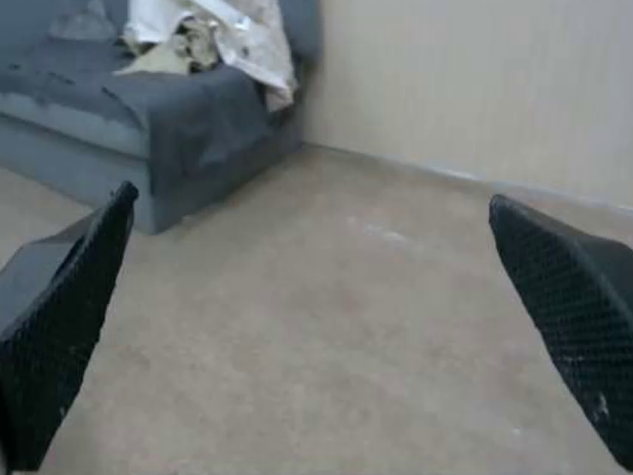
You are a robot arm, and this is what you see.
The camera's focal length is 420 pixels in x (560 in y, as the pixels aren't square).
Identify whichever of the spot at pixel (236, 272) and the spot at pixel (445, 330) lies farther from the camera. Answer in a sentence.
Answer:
The spot at pixel (236, 272) is deeper.
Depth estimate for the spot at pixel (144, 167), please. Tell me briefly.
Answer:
About 101.4 centimeters from the camera.
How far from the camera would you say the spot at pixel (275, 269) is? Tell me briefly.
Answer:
Roughly 98.0 centimeters.
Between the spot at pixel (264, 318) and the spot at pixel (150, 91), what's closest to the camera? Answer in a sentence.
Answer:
It looks like the spot at pixel (264, 318) is nearer.
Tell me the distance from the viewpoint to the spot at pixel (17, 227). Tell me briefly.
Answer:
112.6 centimeters or so.
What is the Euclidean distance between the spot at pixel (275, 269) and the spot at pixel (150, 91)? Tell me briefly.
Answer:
46.2 centimeters
